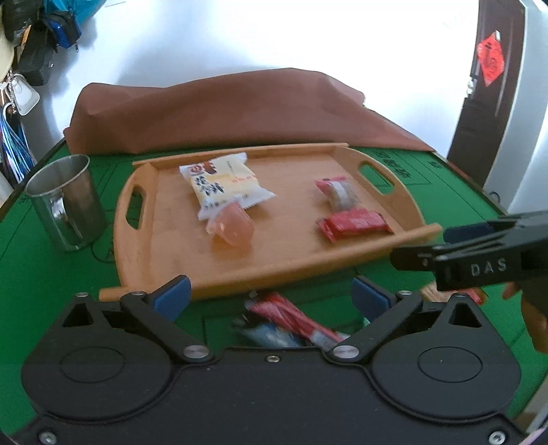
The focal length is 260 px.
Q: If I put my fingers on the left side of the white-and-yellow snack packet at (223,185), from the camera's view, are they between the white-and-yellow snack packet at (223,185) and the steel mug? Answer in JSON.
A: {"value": "yes"}
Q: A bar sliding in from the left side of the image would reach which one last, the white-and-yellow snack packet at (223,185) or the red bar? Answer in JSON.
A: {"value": "the red bar"}
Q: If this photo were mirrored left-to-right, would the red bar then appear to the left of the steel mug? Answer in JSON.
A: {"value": "yes"}
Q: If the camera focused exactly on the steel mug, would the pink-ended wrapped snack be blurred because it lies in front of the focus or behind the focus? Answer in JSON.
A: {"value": "behind the focus"}
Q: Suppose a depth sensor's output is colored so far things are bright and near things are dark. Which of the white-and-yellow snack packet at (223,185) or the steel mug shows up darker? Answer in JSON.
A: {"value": "the steel mug"}
